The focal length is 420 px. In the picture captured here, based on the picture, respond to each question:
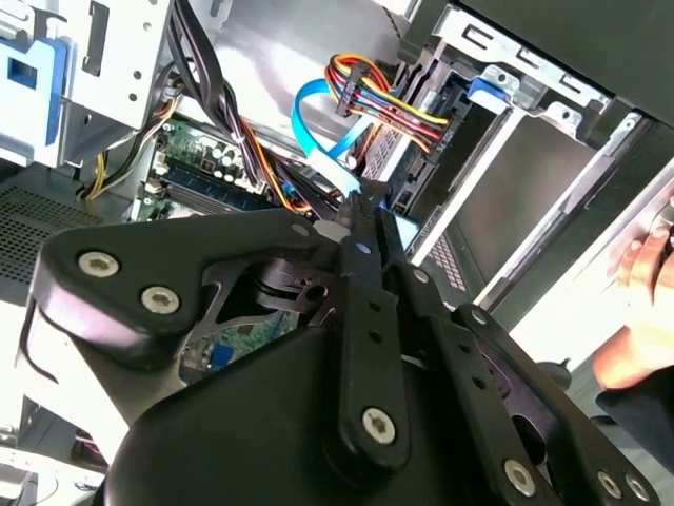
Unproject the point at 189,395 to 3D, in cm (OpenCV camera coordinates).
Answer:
(-2.2, 2.2, 6.3)

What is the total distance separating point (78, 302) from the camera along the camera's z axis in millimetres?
64

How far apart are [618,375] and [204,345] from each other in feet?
1.703

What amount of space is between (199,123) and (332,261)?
0.272 m

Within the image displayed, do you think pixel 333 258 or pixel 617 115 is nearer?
pixel 333 258

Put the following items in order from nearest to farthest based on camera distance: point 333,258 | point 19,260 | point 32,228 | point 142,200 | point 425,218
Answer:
point 333,258 → point 425,218 → point 19,260 → point 32,228 → point 142,200

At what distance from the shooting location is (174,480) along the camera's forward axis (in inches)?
2.02

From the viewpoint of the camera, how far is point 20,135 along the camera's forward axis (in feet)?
0.596

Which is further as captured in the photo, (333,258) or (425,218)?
(425,218)

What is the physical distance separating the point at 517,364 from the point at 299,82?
0.945ft

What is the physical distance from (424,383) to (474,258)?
0.744 ft

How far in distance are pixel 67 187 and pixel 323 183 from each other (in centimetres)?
22.7

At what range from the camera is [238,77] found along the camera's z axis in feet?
1.080

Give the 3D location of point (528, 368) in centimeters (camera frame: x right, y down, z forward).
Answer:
(4.9, 3.0, 10.5)

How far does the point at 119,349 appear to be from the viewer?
66 mm

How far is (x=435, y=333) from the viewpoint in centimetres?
9.6

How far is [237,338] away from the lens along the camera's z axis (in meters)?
0.457

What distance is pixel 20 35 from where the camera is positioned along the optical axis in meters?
0.162

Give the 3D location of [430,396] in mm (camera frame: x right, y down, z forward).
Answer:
(19, 30, 85)

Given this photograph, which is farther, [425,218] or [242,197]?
[242,197]

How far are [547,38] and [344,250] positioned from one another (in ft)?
0.389

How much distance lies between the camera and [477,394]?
0.080m

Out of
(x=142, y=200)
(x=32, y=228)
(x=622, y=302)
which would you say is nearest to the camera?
(x=32, y=228)
